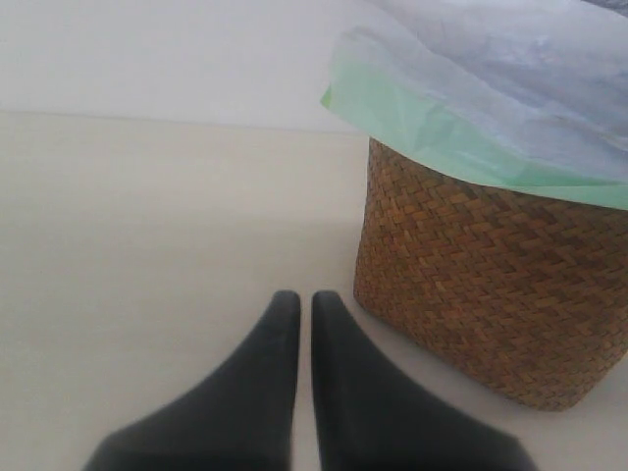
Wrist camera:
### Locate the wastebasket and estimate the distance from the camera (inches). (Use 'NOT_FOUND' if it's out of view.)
(492, 284), 10.7 inches

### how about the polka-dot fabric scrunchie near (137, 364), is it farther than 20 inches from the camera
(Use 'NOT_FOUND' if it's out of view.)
NOT_FOUND

